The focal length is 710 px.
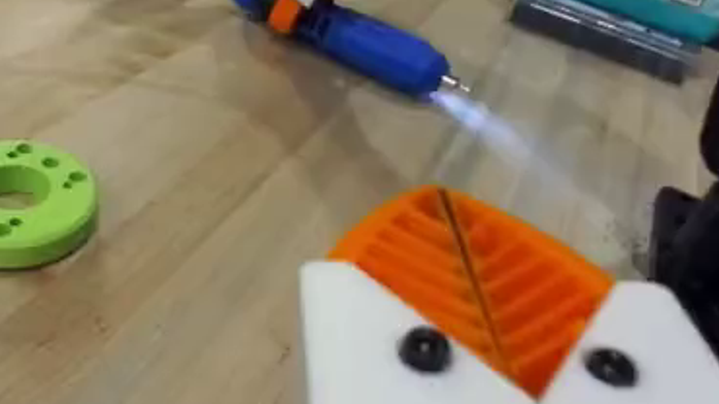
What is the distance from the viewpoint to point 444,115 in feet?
1.957

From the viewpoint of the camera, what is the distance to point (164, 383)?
1.055 feet

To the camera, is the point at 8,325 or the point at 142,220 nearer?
the point at 8,325

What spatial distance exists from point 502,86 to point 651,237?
215 millimetres

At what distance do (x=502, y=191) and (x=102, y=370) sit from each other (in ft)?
1.046

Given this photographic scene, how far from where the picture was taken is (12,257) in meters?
0.335

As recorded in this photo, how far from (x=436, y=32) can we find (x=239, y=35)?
21.7 centimetres

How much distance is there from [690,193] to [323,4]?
1.096ft

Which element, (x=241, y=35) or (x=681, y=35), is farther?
(x=681, y=35)

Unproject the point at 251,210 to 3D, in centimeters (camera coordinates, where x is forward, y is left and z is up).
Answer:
(43.4, 6.7, -0.5)

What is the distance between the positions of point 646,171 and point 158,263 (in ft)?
1.373

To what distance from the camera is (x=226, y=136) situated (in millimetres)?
487

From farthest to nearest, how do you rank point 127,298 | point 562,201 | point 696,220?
point 562,201
point 696,220
point 127,298

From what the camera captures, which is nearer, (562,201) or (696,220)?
(696,220)

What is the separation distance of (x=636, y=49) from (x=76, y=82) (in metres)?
0.571

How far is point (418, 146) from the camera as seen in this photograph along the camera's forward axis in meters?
0.548

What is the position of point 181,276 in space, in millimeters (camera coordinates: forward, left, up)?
(375, 96, -41)

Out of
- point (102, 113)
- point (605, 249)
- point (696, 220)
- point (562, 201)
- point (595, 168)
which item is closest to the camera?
point (696, 220)

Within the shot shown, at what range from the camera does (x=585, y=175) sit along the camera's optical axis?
0.581 metres

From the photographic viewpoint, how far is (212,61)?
563 mm

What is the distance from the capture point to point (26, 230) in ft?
1.118

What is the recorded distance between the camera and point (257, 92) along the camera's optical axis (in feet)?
1.786

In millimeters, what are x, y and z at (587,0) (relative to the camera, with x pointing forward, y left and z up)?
(807, -246, 220)
